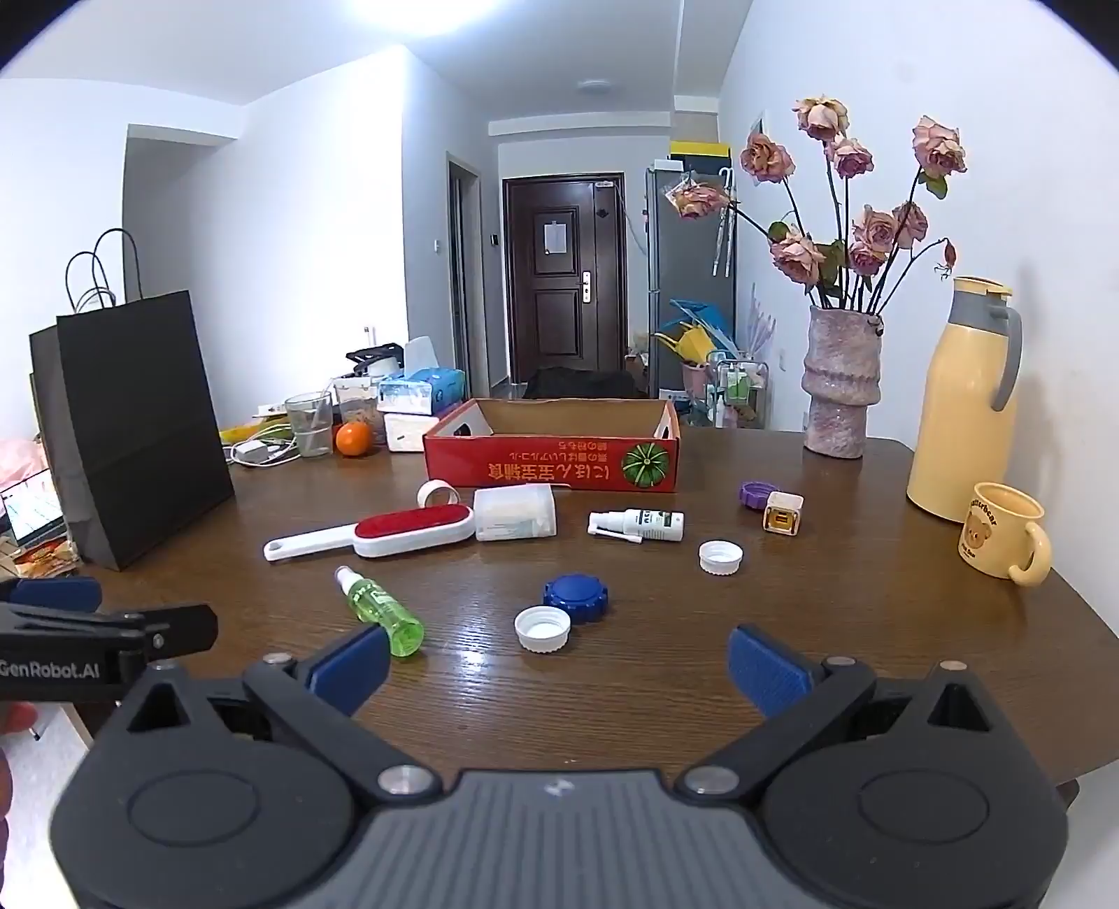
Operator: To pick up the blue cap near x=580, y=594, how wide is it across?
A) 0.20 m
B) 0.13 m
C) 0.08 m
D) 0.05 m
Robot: D) 0.05 m
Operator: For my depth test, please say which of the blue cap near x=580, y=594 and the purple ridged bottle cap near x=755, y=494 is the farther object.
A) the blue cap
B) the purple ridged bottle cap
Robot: B) the purple ridged bottle cap
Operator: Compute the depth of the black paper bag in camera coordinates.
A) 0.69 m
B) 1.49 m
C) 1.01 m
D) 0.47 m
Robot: D) 0.47 m
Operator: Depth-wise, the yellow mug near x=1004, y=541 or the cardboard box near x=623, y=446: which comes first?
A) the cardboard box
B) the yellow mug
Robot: B) the yellow mug
